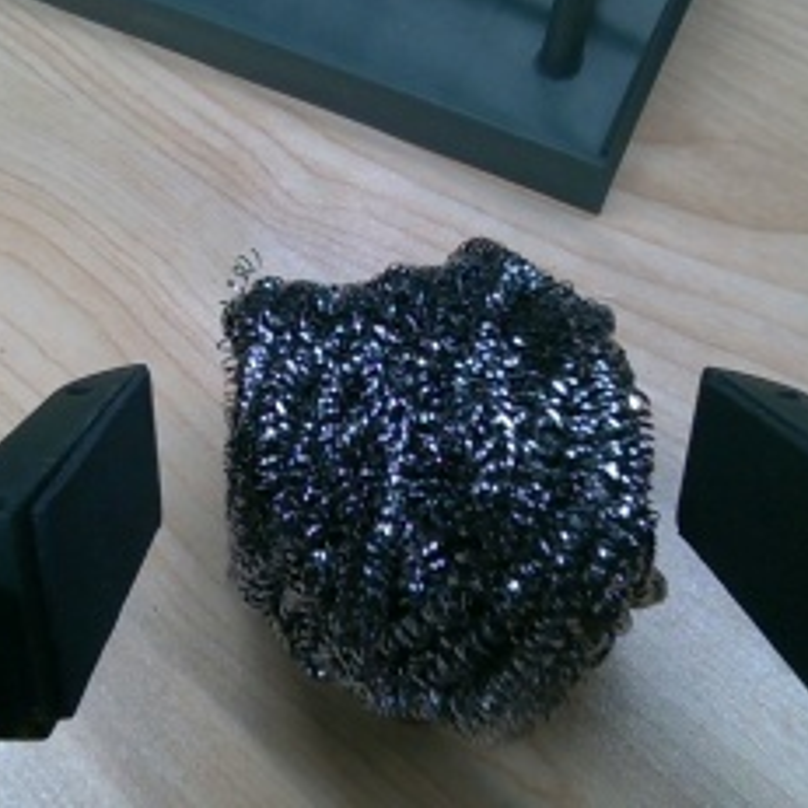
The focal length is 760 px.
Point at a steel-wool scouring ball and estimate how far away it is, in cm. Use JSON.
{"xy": [438, 449], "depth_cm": 8.6}
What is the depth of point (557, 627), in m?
0.08
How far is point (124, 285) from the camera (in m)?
0.16
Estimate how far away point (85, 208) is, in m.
0.17
